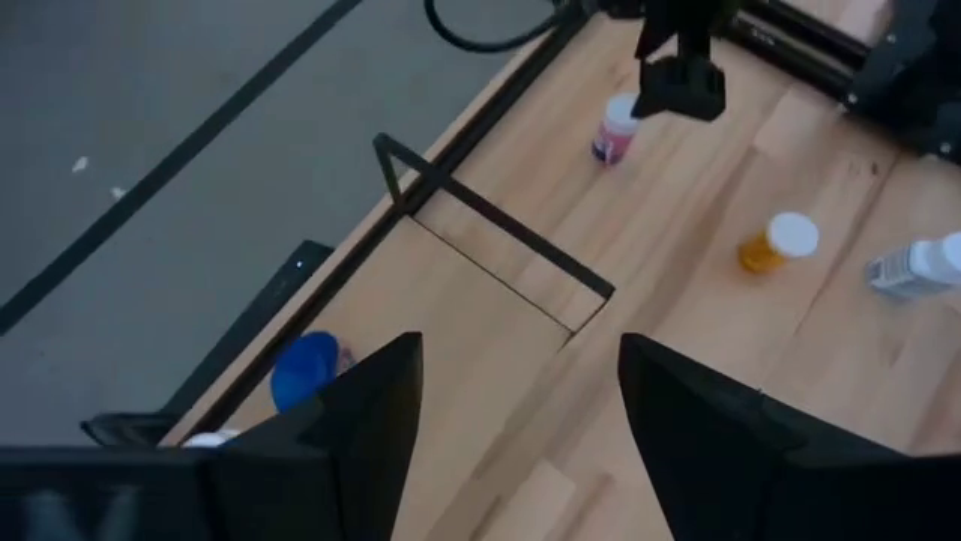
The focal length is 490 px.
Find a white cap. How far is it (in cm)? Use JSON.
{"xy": [792, 235], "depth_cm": 45.2}
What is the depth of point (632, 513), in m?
0.44
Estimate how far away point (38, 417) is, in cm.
129.8
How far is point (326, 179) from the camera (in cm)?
150.8
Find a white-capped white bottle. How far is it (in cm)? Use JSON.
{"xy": [916, 272], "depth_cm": 44.9}
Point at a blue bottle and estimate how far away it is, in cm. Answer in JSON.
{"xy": [305, 368], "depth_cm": 34.5}
